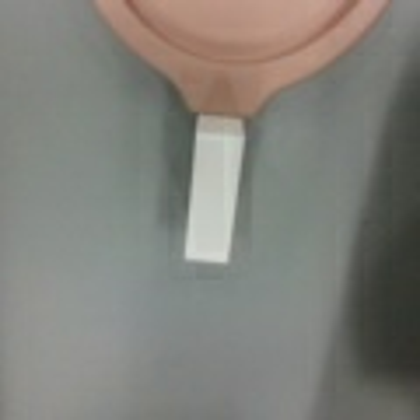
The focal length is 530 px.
How wide does the handle measure (centimetres)?
From the image, the width of the handle is estimated at 1.9 centimeters.

what's the real distance the pan located at (x=246, y=26) to the handle located at (x=215, y=187)
[centimetres]
The Euclidean distance from the pan to the handle measures 6.9 centimeters.

I'm curious how long the handle is. [centimetres]
The real-world length of the handle comes to approximately 6.1 centimeters.

